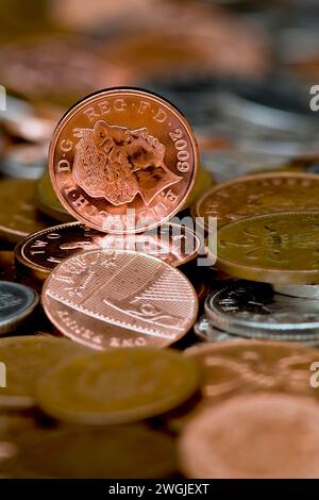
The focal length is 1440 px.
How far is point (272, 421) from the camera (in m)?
0.175
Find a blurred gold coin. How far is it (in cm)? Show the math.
Position in the image: (98, 454)
Edge pixels: (13, 463), (174, 452)
Apparent size = √((174 - 13)² + (463 - 452)²) = 161 px
Actual size ≈ 1.9 cm
Distance from the camera = focal length × actual size / apparent size = 1440 × 1.9 / 161 = 17.0 cm
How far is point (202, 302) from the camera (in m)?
0.205
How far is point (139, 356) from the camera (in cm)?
18.6
